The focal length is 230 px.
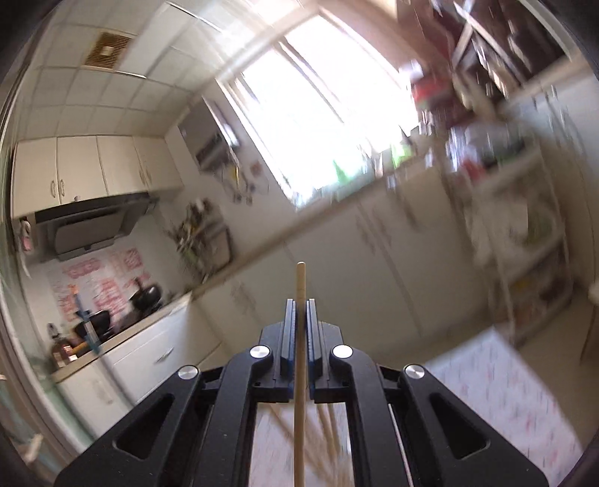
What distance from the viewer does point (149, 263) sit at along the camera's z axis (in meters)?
1.655

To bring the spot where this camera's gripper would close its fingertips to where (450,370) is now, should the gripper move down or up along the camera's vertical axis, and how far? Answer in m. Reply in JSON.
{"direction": "down", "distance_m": 0.156}

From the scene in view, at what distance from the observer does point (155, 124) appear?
5.157ft

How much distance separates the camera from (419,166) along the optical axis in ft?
2.073

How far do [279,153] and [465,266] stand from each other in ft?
4.533

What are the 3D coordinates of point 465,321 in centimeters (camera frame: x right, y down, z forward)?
(72.8, 31.1, 79.9)

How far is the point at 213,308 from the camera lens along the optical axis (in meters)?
1.289

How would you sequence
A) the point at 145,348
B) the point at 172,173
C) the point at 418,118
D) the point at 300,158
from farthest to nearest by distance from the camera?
the point at 172,173, the point at 300,158, the point at 418,118, the point at 145,348

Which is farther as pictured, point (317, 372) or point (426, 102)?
point (426, 102)

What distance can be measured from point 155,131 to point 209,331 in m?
1.858

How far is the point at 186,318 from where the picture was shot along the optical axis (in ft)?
3.986

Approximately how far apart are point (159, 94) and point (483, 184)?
2.105m

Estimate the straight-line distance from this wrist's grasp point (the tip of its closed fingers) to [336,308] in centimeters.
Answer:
92.5

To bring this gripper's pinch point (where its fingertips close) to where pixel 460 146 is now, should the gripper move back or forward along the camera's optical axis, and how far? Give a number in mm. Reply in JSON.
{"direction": "forward", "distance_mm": 422}

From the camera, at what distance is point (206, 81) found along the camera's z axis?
1475mm

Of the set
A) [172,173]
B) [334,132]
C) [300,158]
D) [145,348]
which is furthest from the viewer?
[172,173]

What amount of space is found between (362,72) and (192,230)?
1775mm

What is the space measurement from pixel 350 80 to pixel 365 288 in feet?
4.533

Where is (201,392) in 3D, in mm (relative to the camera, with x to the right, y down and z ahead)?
(-33, 47, 61)

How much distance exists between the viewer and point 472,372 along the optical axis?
0.790ft

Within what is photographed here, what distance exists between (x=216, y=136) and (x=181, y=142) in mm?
618

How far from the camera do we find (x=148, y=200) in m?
1.363

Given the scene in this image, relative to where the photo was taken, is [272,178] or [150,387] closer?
[150,387]

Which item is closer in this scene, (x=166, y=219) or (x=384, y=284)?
(x=384, y=284)

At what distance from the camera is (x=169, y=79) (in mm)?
1181

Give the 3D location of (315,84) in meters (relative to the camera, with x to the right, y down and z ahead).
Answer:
(0.105, -1.193, 1.341)

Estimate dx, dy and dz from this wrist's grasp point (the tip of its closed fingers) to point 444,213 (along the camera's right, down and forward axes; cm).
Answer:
(46.7, -16.0, 51.5)
